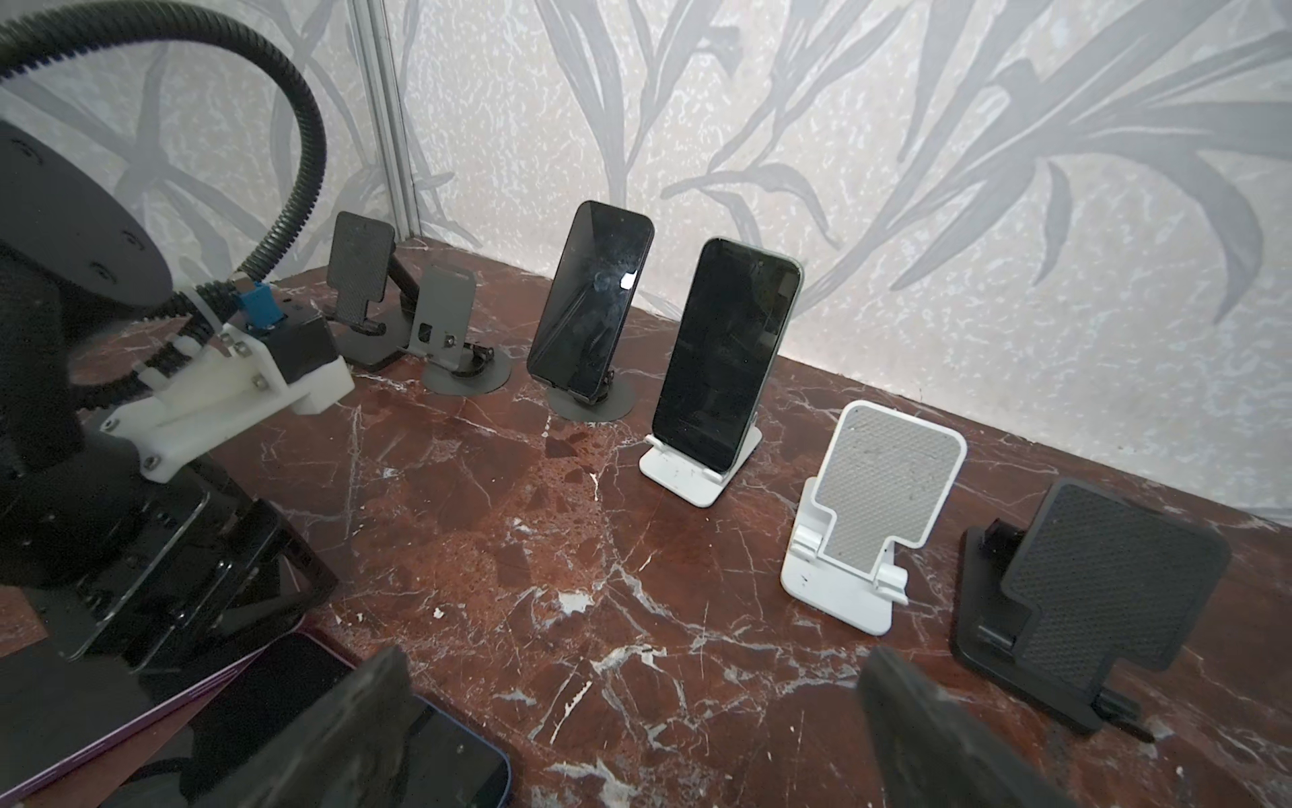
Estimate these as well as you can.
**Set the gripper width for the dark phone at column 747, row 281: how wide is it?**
6.9 cm

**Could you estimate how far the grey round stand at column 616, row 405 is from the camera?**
42.9 cm

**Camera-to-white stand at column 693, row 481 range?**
34.9 cm

